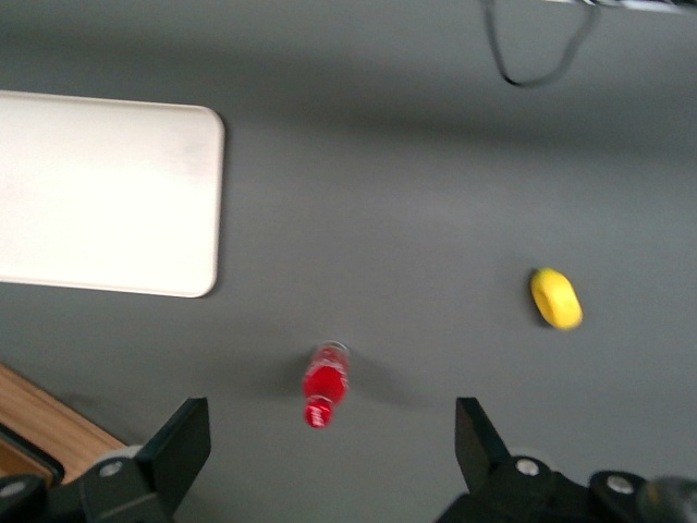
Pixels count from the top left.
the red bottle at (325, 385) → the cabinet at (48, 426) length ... 42.8 cm.
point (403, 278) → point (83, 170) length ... 48.7 cm.
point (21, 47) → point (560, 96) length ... 75.6 cm.
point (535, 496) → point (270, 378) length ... 57.7 cm.
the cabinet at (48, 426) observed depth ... 59.1 cm.
